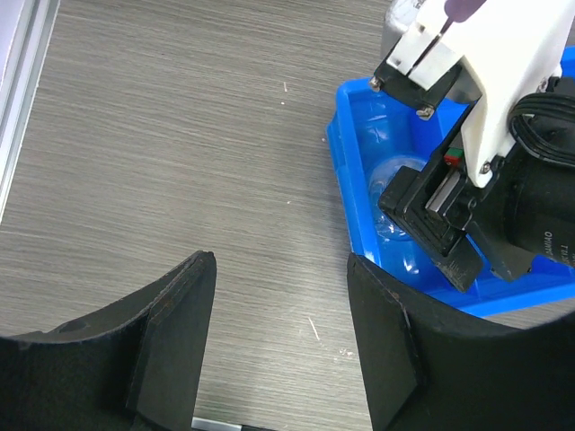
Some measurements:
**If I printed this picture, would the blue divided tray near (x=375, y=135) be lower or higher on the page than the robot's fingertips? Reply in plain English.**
In the picture, the blue divided tray near (x=375, y=135) appears higher than the robot's fingertips.

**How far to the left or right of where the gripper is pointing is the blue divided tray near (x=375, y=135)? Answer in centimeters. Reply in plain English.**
Relative to the jaws, the side-to-side position of the blue divided tray near (x=375, y=135) is 9 centimeters to the right.

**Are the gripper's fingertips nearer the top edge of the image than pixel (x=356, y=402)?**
Yes.

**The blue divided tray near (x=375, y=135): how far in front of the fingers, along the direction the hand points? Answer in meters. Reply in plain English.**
Along where the gripper points, the separation between its tips and the blue divided tray near (x=375, y=135) is 0.21 meters.

